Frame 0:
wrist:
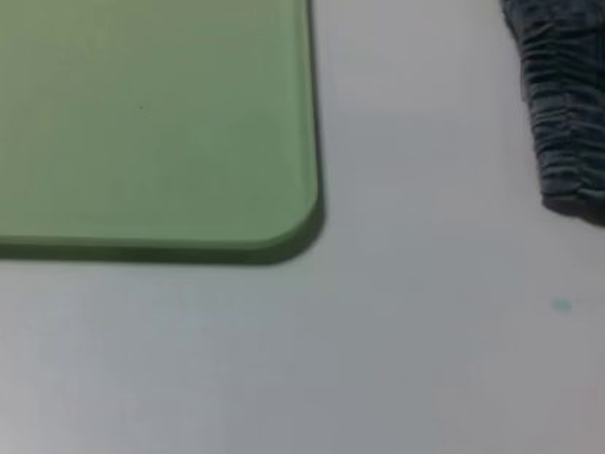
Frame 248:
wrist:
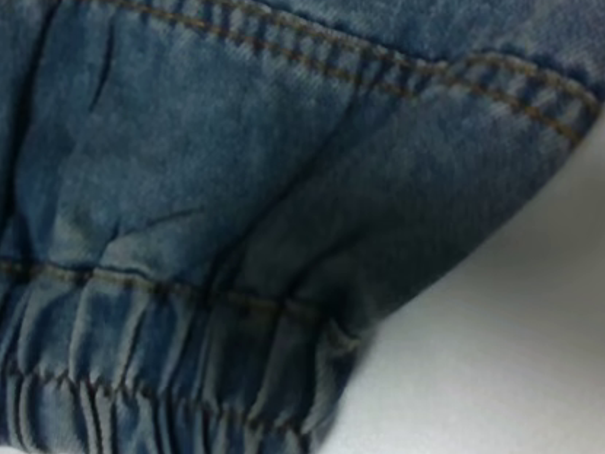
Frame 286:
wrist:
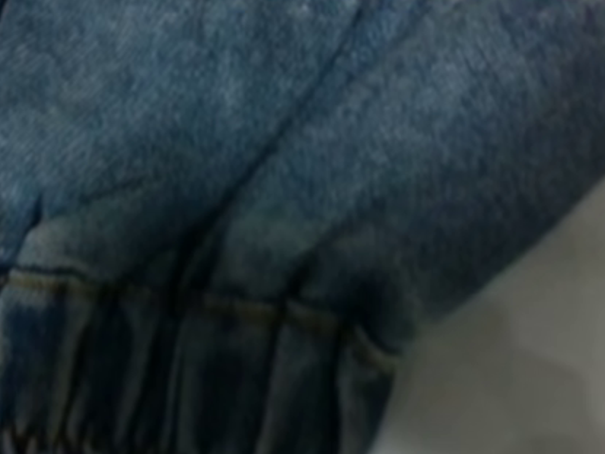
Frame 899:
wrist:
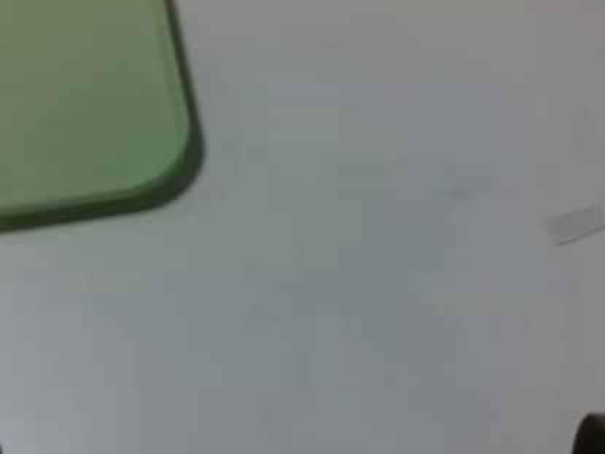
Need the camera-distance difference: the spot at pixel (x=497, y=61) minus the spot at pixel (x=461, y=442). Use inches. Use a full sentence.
The front-to-back separation from the spot at pixel (x=461, y=442) back to the spot at pixel (x=497, y=61) is 3.2 inches.
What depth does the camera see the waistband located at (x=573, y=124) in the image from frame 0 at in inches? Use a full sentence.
The camera sees the waistband located at (x=573, y=124) in the image from frame 0 at a depth of 15.3 inches.
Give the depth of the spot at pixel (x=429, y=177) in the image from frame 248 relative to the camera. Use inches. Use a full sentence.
The spot at pixel (x=429, y=177) in the image from frame 248 sits 7.8 inches from the camera.
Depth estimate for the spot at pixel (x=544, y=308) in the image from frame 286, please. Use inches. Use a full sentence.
The spot at pixel (x=544, y=308) in the image from frame 286 lies at roughly 5.7 inches from the camera.
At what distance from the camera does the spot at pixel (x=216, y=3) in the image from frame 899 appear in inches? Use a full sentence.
The spot at pixel (x=216, y=3) in the image from frame 899 sits 15.0 inches from the camera.
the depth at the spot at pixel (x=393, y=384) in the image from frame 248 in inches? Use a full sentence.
Relative to the camera, the spot at pixel (x=393, y=384) in the image from frame 248 sits at a depth of 8.1 inches.
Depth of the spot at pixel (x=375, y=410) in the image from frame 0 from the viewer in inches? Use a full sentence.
The spot at pixel (x=375, y=410) in the image from frame 0 is at a depth of 12.9 inches.
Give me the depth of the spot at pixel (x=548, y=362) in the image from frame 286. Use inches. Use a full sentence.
The z-distance from the camera to the spot at pixel (x=548, y=362) in the image from frame 286 is 5.7 inches.
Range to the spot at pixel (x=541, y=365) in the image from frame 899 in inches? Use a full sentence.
From where the picture was taken, the spot at pixel (x=541, y=365) in the image from frame 899 is about 12.6 inches away.
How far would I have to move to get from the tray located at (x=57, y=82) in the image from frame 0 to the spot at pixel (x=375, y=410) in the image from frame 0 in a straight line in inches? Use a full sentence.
Going straight from the tray located at (x=57, y=82) in the image from frame 0 to the spot at pixel (x=375, y=410) in the image from frame 0 covers 7.6 inches.
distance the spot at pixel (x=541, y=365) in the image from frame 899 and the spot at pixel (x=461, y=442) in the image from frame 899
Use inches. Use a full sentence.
From the spot at pixel (x=541, y=365) in the image from frame 899 to the spot at pixel (x=461, y=442) in the image from frame 899 it is 1.7 inches.
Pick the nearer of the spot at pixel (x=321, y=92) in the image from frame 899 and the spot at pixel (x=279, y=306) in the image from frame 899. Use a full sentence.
Of the spot at pixel (x=321, y=92) in the image from frame 899 and the spot at pixel (x=279, y=306) in the image from frame 899, the camera is closer to the spot at pixel (x=279, y=306) in the image from frame 899.
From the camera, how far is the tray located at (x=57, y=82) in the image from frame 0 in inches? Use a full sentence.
The camera sees the tray located at (x=57, y=82) in the image from frame 0 at a depth of 14.9 inches.
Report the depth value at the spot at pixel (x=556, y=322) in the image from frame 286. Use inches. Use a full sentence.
Along the camera's viewing axis, the spot at pixel (x=556, y=322) in the image from frame 286 is 5.7 inches out.
